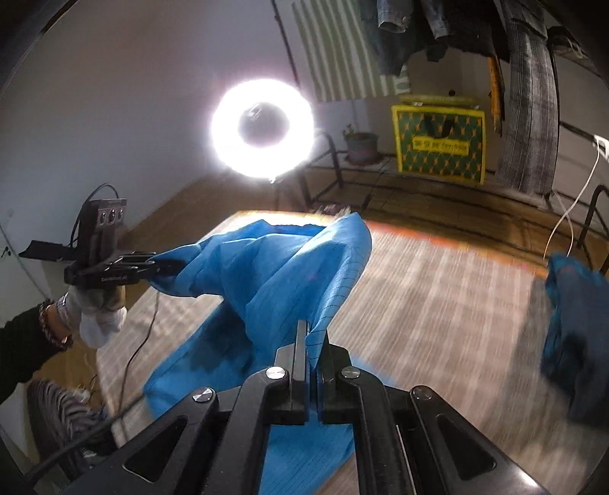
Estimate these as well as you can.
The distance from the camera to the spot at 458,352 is 9.8 in.
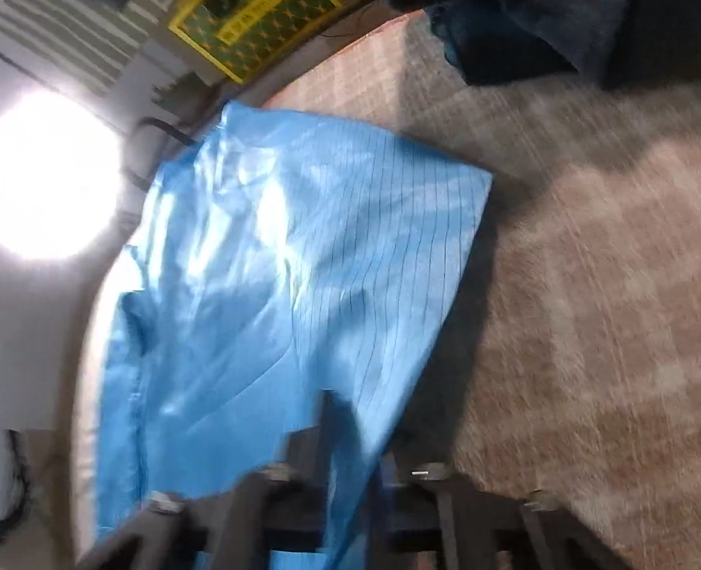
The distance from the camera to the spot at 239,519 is 2.5 in.
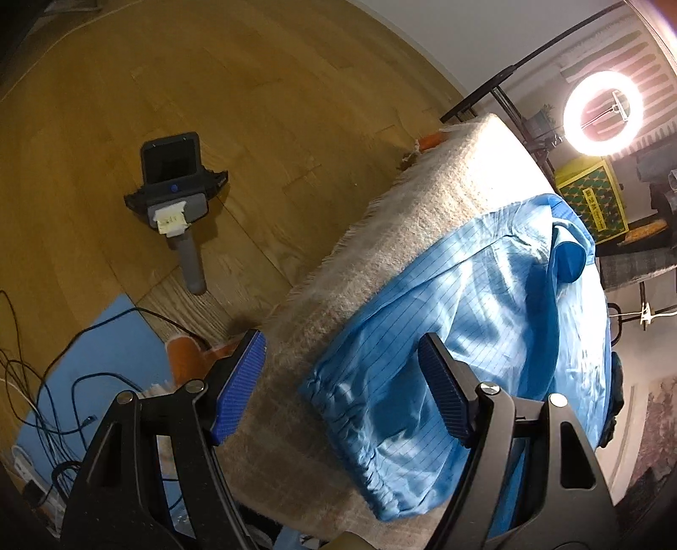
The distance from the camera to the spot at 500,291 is 7.0 in.
